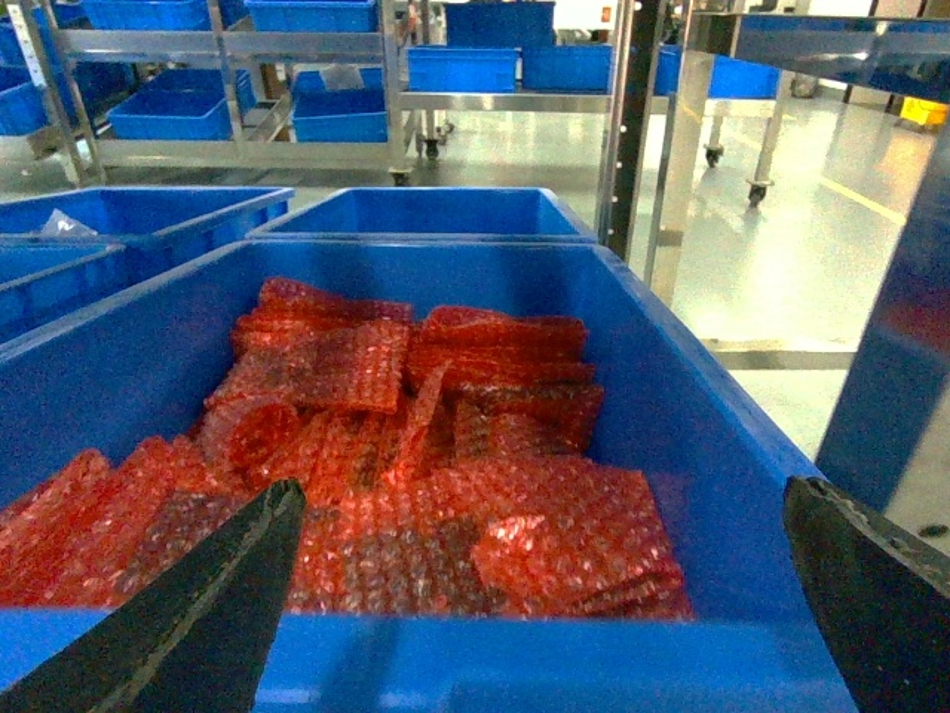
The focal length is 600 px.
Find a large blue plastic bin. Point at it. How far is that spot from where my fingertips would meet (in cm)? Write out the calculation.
Where the fingertips would meet: at (537, 504), depth ≈ 10.1 cm
Large blue plastic bin: at (420, 214), depth ≈ 100.3 cm
Ahead = object depth - fingertip depth = 100.3 - 10.1 = 90.2 cm
Right of the fingertips ≈ -11.6 cm
Down from the fingertips ≈ -28.4 cm
Straight-line distance = √(ahead² + right² + down²) = √(90.2² + (-11.6)² + (-28.4)²) = 95.3 cm
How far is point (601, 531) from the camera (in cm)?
27.0
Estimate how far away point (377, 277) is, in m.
0.56
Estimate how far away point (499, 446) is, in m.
0.40
